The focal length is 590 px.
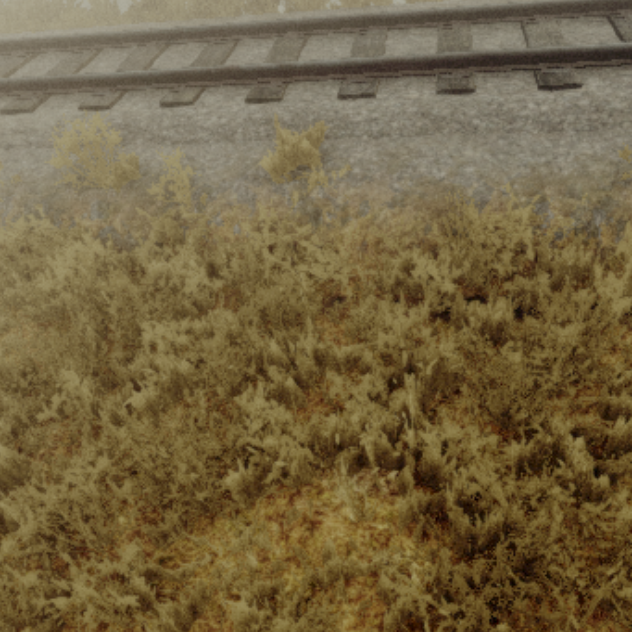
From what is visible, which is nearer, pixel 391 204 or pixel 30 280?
pixel 391 204

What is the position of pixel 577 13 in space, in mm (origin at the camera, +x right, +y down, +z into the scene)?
(3079, -3553, 7192)

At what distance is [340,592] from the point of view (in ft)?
9.58

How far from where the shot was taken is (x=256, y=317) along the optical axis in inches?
161

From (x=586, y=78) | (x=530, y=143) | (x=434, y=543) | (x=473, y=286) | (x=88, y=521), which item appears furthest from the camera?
(x=586, y=78)

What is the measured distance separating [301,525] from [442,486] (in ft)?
2.81

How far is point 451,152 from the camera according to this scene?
548cm

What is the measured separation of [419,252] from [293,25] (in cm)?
462

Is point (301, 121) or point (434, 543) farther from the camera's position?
point (301, 121)

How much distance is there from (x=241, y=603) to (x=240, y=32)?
7222 mm

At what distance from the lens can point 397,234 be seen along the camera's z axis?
185 inches

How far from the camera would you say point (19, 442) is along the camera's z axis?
13.0 feet

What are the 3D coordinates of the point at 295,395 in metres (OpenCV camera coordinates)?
(-0.14, 0.55, 4.04)

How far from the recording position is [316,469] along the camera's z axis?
3.71 meters

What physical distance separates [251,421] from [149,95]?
186 inches

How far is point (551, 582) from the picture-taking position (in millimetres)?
2773

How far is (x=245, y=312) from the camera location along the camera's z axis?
425cm

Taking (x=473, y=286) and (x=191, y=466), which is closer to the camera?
(x=191, y=466)

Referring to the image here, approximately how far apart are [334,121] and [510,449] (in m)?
3.90

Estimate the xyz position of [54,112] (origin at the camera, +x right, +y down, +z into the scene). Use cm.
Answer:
(-301, -233, 685)

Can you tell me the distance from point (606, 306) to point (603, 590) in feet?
6.50

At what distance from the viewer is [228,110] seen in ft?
20.9

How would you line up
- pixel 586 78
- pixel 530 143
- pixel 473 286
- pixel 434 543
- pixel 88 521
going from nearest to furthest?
pixel 434 543
pixel 88 521
pixel 473 286
pixel 530 143
pixel 586 78
